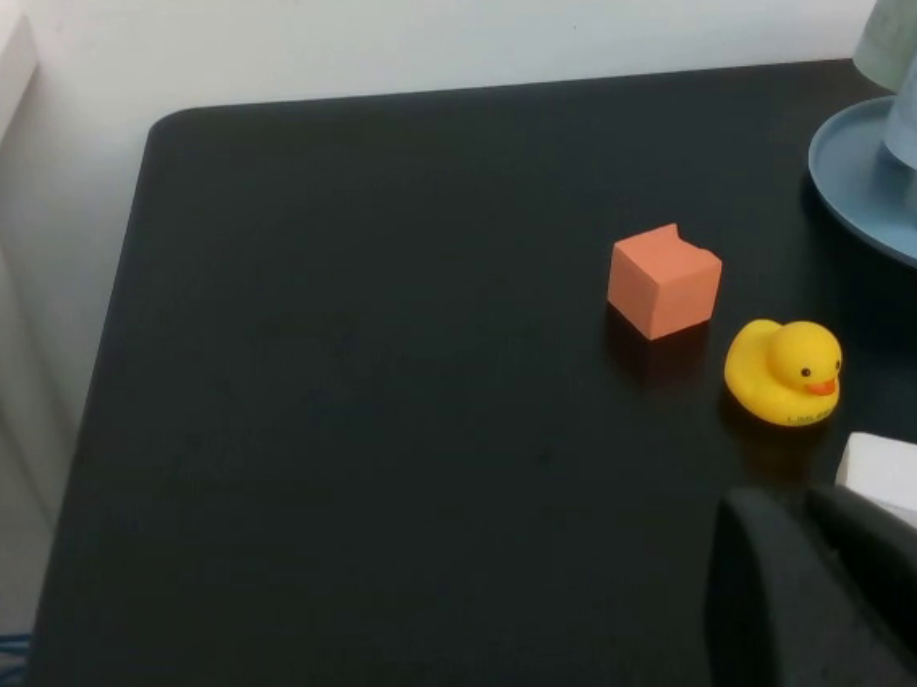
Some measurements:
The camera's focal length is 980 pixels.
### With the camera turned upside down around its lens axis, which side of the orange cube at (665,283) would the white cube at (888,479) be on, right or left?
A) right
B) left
B)

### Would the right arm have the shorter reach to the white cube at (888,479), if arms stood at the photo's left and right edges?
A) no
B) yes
B)

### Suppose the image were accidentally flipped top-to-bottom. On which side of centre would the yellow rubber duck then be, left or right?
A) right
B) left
A)

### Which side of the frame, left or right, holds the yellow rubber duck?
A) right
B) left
A)

